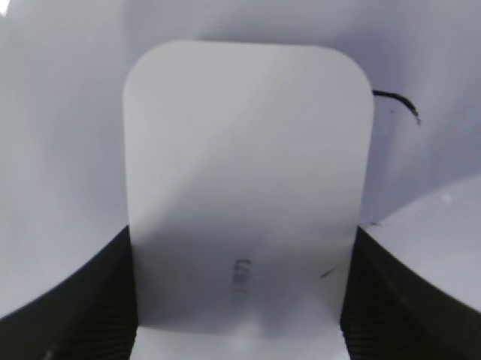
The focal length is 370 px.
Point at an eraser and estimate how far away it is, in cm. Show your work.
Position in the image: (245, 187)
Endpoints: (128, 200), (361, 200)
Size in the image = 361 - 128 = 233 px
True size ≈ 6.1 cm
Distance from the camera = focal length · true size / size in the image = 370 · 6.1 / 233 = 9.7 cm
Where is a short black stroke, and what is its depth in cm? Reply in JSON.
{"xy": [396, 97], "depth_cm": 11.6}
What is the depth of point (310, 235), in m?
0.099
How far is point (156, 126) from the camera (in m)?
0.091
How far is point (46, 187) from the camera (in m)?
0.140
